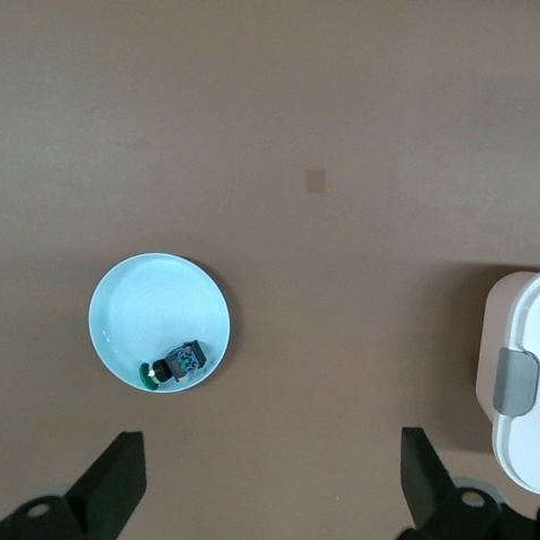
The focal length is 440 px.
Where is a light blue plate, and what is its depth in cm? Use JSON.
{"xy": [155, 303], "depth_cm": 57.6}
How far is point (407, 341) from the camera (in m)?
0.574
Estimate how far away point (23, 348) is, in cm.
59.5
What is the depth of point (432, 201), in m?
0.549
